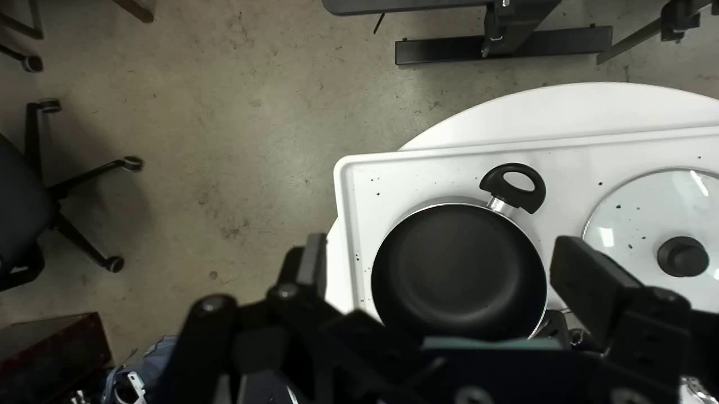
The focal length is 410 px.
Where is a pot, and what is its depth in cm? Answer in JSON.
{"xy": [458, 252], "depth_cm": 69.9}
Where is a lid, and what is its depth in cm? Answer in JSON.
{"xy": [635, 219], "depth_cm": 62.9}
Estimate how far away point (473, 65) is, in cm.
140.3
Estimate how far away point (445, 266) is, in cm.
70.8
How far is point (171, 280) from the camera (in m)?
1.89
